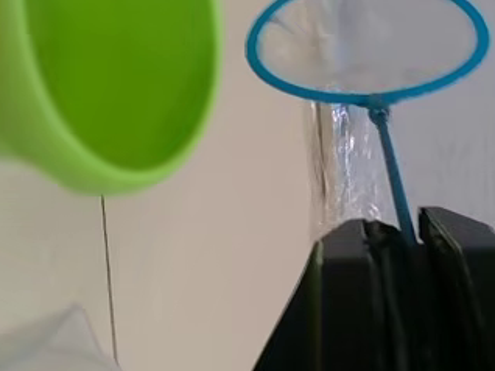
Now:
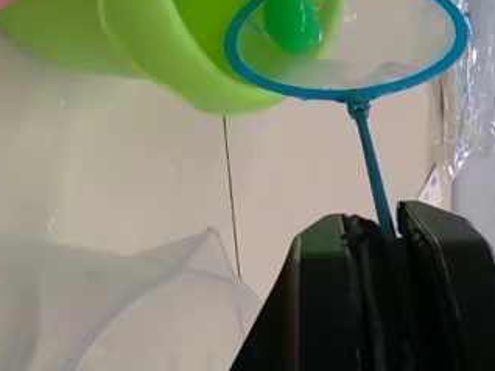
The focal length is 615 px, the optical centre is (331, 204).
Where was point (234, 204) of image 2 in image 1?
[110, 286]
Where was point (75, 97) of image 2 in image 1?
out of view
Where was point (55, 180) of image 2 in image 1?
out of view
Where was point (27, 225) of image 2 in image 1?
out of view
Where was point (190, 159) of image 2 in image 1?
[65, 242]
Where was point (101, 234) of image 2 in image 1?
out of view
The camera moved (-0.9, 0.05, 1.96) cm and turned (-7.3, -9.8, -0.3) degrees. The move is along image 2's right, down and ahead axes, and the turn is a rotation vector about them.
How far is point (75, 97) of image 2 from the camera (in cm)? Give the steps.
Match in image 1: out of view, so can't triangulate
Depth by eye ≈ 23.3 cm
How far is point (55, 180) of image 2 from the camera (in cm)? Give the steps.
Match in image 1: out of view, so can't triangulate
Depth by eye ≈ 22.9 cm
